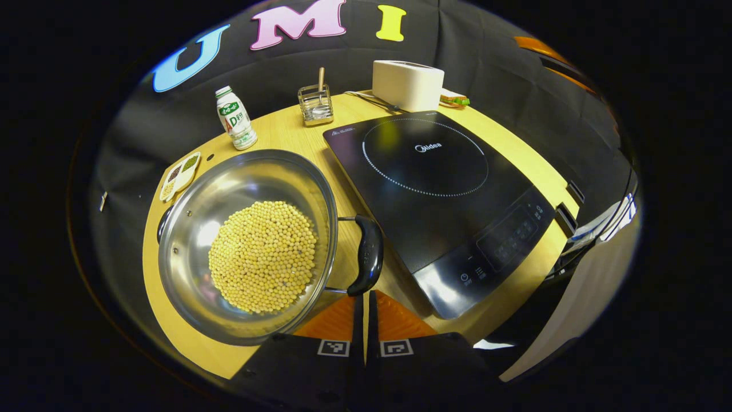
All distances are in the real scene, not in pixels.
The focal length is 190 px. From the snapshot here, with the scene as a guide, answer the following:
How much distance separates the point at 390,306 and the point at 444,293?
2.72 inches

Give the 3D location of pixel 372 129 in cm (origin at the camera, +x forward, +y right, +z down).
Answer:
(28.9, 1.2, -15.7)

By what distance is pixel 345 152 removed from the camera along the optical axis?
0.838 feet

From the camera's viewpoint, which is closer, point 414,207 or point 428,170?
point 414,207

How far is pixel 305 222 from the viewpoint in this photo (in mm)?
228

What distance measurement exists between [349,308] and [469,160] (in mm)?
269

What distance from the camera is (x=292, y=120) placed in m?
0.446

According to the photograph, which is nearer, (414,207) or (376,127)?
(414,207)

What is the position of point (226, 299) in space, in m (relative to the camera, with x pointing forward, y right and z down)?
(0.161, -0.183, 0.135)

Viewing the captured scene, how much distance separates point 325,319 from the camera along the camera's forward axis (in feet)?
0.298

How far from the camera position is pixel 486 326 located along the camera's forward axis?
0.476ft

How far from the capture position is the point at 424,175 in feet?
0.734

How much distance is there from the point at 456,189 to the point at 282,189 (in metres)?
0.236

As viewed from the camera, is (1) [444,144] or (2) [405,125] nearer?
(1) [444,144]

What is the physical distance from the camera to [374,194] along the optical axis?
0.211 metres

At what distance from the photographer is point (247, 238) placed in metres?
0.218

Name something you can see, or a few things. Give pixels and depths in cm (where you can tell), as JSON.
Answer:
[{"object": "wooden stick", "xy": [321, 79], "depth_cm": 36.4}, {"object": "small bottle", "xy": [234, 117], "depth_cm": 28.7}, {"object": "wooden table", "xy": [286, 129], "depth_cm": 41.8}, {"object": "black induction cooktop", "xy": [440, 194], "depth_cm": 20.6}, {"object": "steel pot", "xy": [189, 240]}, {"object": "sandwich", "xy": [454, 99], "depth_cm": 43.2}]
